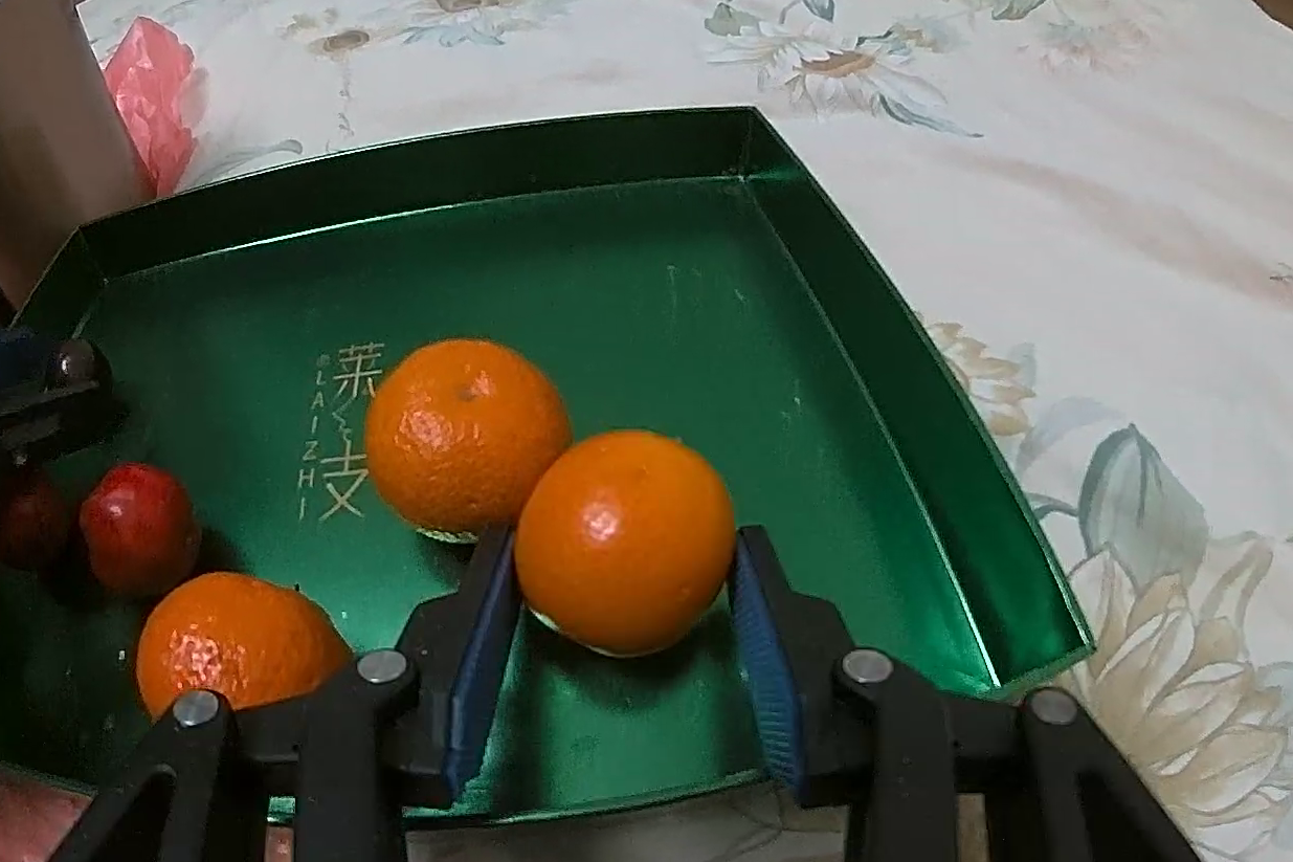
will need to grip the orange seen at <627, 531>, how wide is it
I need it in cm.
About 3.6 cm.
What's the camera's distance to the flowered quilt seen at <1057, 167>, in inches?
About 9.6 in.
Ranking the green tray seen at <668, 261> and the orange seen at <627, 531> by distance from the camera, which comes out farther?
The green tray.
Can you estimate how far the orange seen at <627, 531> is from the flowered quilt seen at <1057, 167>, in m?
About 0.278 m.
